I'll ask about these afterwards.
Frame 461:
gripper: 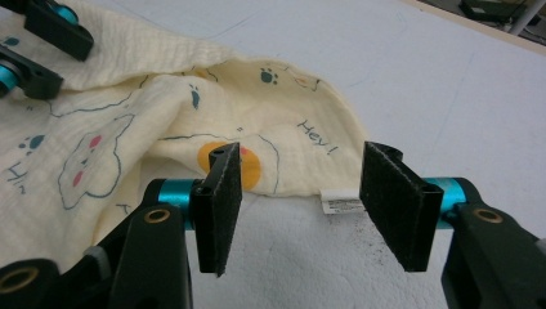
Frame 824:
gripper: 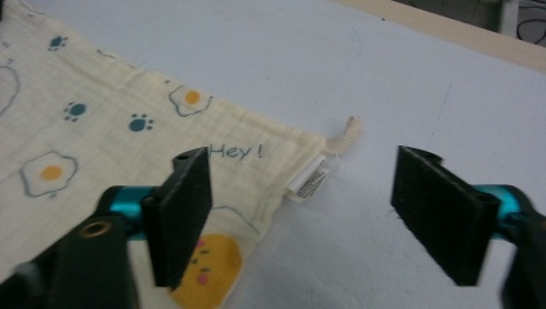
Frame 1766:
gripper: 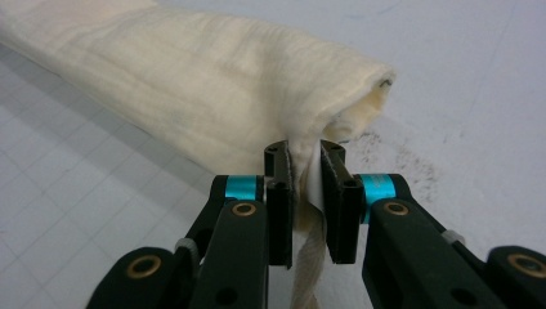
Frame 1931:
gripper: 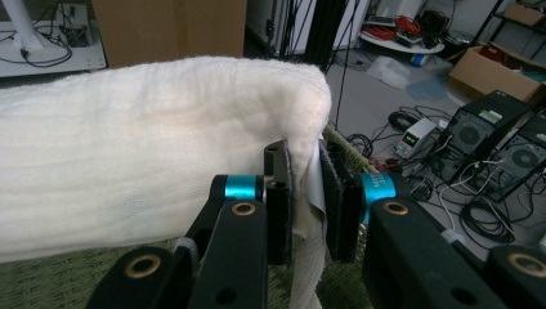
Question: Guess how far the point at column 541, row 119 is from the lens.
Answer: Roughly 1268 mm from the viewpoint.

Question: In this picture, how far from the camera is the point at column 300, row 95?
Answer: It's roughly 107 mm from the lens.

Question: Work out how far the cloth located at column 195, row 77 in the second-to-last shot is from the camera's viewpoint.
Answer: Its depth is about 130 mm.

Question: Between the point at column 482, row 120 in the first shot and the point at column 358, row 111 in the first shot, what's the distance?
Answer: approx 101 mm

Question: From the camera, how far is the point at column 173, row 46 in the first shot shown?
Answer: The camera is 209 mm from the point at column 173, row 46 in the first shot shown.

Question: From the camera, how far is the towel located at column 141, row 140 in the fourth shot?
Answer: 130 mm or so.

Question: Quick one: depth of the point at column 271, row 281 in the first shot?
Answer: The point at column 271, row 281 in the first shot sits about 138 mm away.

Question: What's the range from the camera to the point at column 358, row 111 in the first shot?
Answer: Somewhere near 215 mm.

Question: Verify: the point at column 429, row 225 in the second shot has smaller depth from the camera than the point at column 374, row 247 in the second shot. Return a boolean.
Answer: true

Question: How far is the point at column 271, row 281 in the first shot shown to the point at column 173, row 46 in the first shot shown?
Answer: Approximately 176 mm.

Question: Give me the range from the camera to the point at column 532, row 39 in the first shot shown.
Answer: The camera is 1617 mm from the point at column 532, row 39 in the first shot shown.

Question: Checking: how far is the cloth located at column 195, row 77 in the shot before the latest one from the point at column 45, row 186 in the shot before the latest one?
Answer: About 93 mm, straight-line.

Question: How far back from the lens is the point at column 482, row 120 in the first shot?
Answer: It's 221 mm away.

